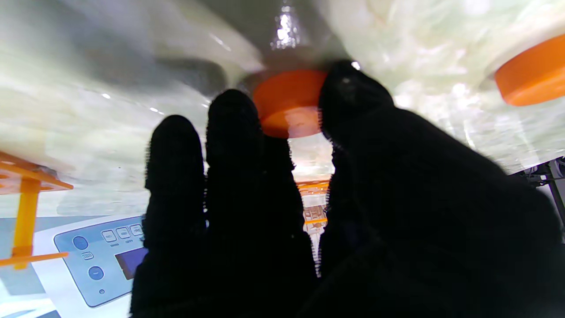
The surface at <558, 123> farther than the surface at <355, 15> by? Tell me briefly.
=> About 4.9 inches.
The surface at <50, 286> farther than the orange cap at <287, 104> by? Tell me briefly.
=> About 13.4 inches.
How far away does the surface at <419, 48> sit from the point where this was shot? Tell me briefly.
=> 3.1 inches, roughly.
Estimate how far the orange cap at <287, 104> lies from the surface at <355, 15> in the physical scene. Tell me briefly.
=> Roughly 1.4 inches.
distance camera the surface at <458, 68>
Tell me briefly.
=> I'd estimate 3.7 inches.
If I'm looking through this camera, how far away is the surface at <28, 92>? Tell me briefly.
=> It's 2.9 inches away.
